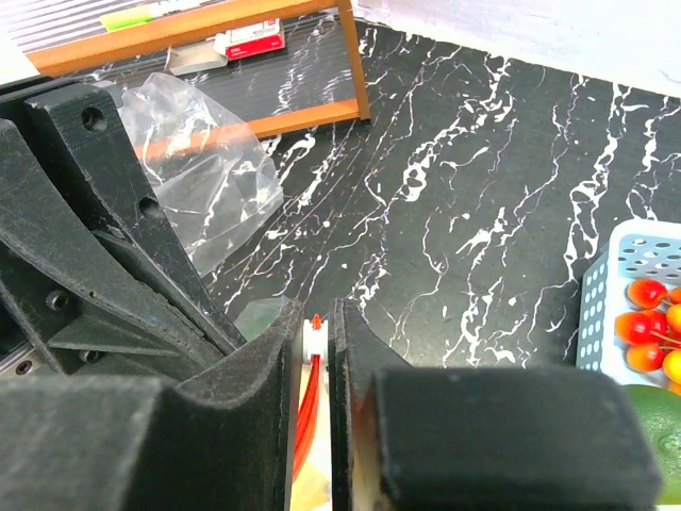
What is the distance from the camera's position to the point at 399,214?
41.2 centimetres

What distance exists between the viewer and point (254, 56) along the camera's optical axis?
0.509 m

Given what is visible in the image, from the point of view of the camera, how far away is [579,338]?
13.29 inches

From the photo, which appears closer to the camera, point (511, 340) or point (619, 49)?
point (511, 340)

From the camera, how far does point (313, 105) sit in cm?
47.0

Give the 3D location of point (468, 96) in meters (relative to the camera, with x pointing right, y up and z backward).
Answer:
(0.136, 0.174, -0.444)

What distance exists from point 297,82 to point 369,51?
9.2 cm

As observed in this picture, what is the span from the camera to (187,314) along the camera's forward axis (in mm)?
145

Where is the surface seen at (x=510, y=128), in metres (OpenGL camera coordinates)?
(0.172, 0.133, -0.423)

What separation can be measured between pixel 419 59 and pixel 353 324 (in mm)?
441

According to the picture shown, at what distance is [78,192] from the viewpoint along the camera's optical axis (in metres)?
0.134

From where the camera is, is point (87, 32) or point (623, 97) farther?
point (623, 97)

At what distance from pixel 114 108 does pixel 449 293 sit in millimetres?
308

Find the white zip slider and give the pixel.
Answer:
[316, 339]

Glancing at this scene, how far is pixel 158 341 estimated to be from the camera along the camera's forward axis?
5.72 inches

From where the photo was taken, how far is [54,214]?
0.400 feet

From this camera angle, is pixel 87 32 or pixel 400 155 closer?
pixel 87 32

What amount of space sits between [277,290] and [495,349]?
0.206 meters
